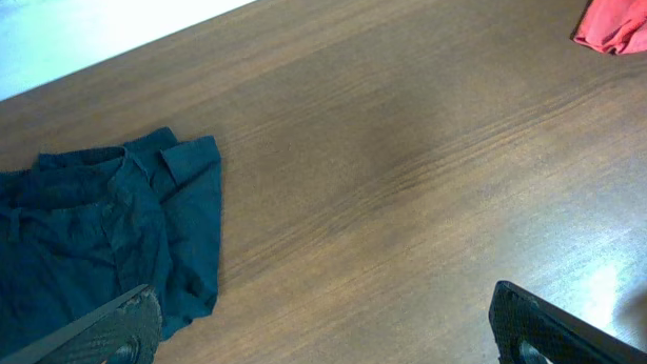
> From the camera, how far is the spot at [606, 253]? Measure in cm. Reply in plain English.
The spot at [606, 253] sits 43.6 centimeters from the camera.
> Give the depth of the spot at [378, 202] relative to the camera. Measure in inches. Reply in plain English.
Relative to the camera, the spot at [378, 202] sits at a depth of 18.3 inches.
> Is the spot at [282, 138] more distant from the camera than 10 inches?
yes
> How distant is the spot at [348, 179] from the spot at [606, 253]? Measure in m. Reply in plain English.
Straight-line distance, the spot at [606, 253] to the spot at [348, 179]: 0.350 meters.
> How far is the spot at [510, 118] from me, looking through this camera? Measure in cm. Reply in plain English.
The spot at [510, 118] sits 50.3 centimeters from the camera.
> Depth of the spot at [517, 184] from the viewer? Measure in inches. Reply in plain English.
Seen from the camera, the spot at [517, 184] lies at a depth of 18.5 inches.
